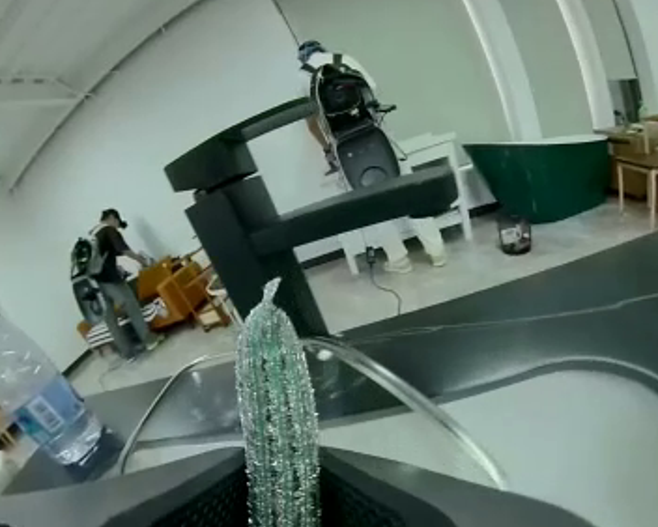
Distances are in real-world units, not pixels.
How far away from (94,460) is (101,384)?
9.645 feet

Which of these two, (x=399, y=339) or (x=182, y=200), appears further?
(x=182, y=200)

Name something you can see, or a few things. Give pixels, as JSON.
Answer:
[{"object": "green mesh scrubber", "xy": [277, 475]}]

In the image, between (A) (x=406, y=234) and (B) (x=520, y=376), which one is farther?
(A) (x=406, y=234)

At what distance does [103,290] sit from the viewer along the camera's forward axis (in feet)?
7.115

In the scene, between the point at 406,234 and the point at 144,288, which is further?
the point at 144,288

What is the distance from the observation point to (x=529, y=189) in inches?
73.41

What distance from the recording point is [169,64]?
218.1cm

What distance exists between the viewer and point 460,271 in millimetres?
1771

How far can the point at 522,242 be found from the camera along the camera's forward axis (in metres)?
1.676

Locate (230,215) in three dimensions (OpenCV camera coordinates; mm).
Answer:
(-55, -28, 154)

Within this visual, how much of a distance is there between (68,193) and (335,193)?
3159 millimetres

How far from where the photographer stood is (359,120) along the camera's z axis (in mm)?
1559

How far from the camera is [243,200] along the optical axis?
0.159 metres

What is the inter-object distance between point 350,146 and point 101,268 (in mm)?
2345

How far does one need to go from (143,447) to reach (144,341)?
274.1cm

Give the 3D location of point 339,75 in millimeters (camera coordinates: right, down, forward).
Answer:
(81, -1052, 1480)

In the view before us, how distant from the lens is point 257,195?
0.169m
